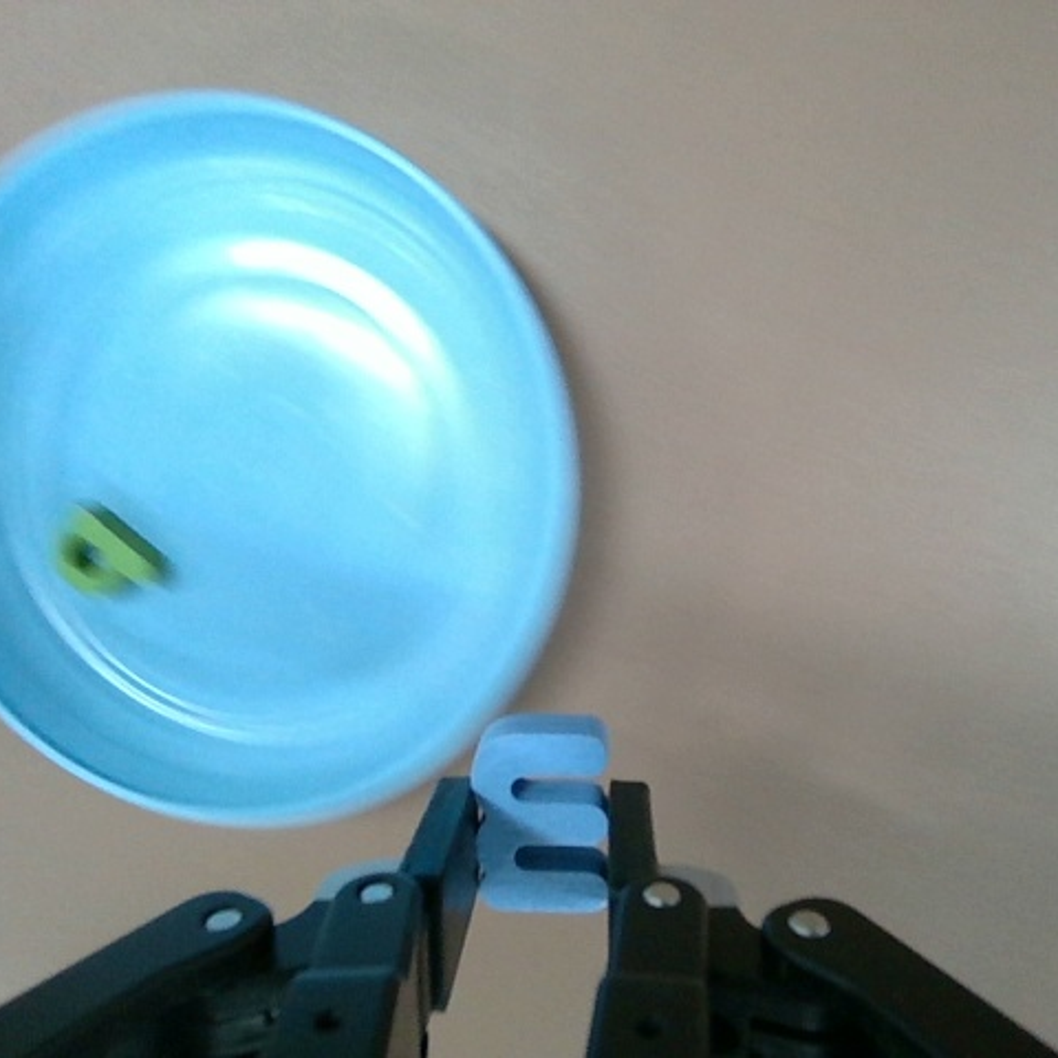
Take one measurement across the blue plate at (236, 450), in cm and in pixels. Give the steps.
True size ≈ 19.8 cm
Edges: (234, 95), (234, 823)
Size in the image = 823 − 95 = 728 px
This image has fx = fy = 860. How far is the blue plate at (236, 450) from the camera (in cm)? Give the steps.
Depth = focal length × true size ÷ size in the image = 860 × 19.8 ÷ 728 = 23.4 cm
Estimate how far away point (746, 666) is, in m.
0.250
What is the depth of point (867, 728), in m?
0.249
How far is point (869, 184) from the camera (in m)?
0.231
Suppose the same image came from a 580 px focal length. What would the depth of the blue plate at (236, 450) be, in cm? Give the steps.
Depth = focal length × true size ÷ size in the image = 580 × 19.8 ÷ 728 = 15.8 cm
